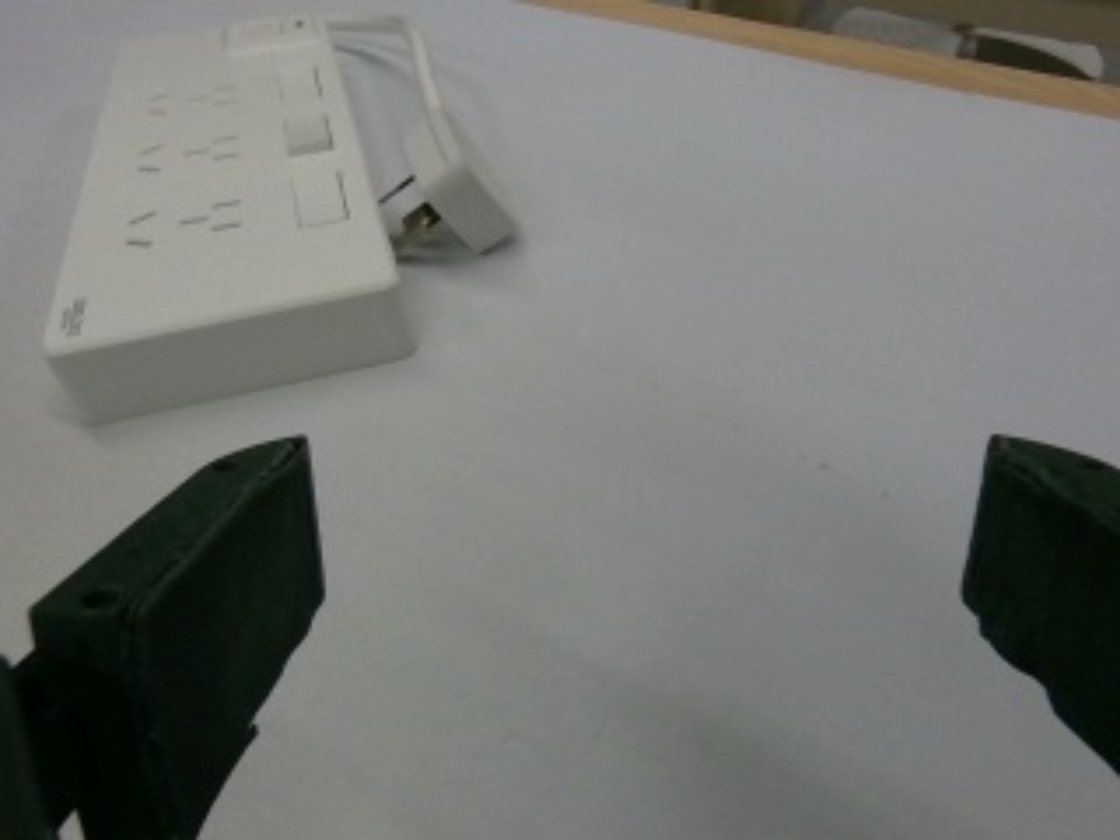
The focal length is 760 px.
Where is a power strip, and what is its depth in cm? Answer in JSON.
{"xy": [225, 299], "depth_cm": 18.9}
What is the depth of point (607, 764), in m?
0.133
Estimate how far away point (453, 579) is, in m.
0.160
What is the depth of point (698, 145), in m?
0.295
